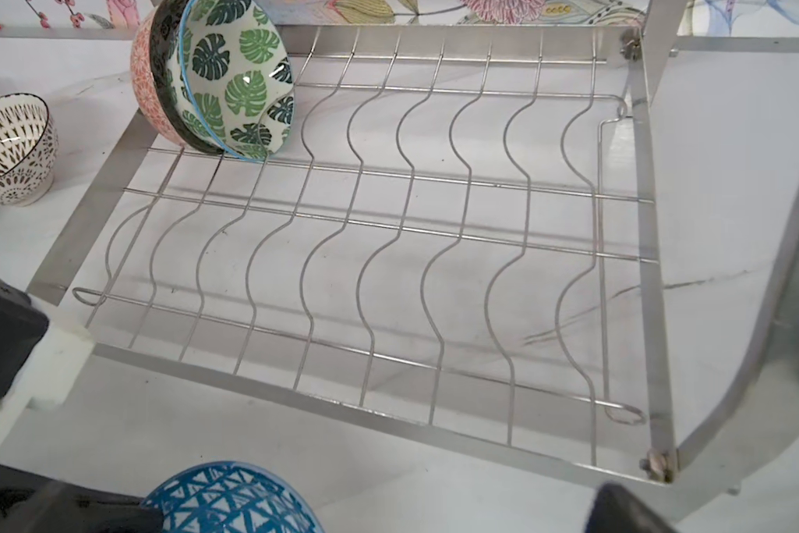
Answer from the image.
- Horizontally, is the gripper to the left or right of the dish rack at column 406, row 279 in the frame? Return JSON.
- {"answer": "left"}
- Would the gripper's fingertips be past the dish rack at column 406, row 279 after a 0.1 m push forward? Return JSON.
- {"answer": false}
